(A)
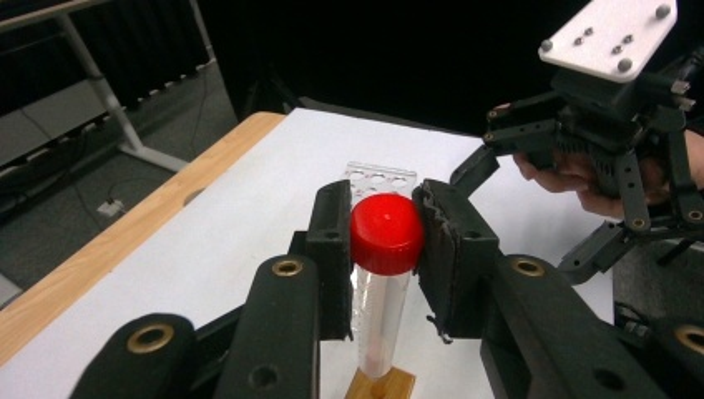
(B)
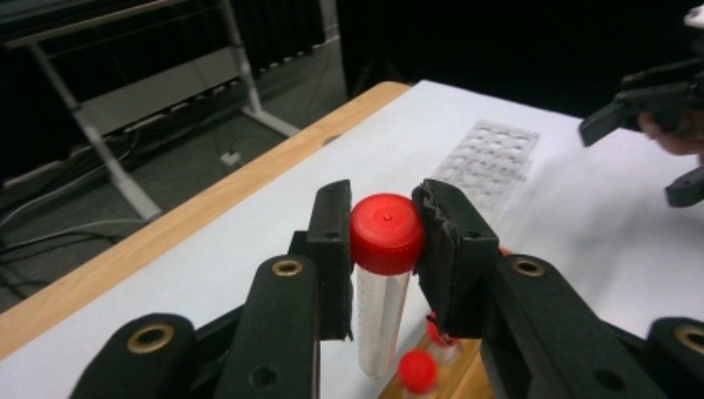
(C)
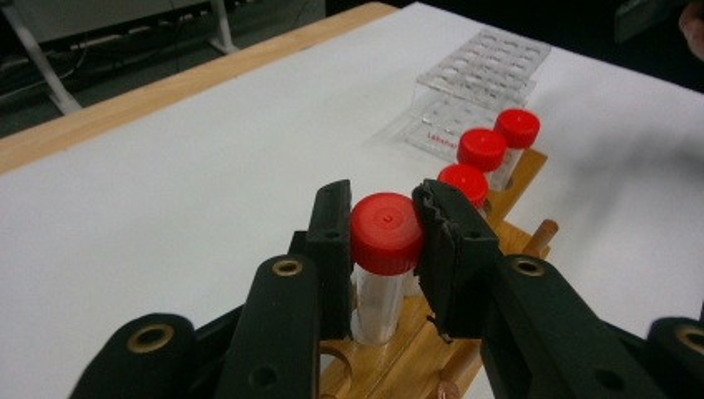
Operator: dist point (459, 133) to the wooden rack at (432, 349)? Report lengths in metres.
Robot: 0.20
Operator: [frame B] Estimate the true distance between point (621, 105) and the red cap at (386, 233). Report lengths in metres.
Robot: 0.33
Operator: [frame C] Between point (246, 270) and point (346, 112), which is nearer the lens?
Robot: point (246, 270)
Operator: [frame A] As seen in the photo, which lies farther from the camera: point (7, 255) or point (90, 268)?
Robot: point (7, 255)
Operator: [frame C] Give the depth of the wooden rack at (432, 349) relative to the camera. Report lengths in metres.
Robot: 0.21
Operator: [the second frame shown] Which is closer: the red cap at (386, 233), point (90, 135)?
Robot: red cap at (386, 233)
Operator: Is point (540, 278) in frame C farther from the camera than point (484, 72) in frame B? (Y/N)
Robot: N
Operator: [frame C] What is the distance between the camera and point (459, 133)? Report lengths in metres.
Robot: 0.34
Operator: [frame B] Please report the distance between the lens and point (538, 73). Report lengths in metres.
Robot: 1.07
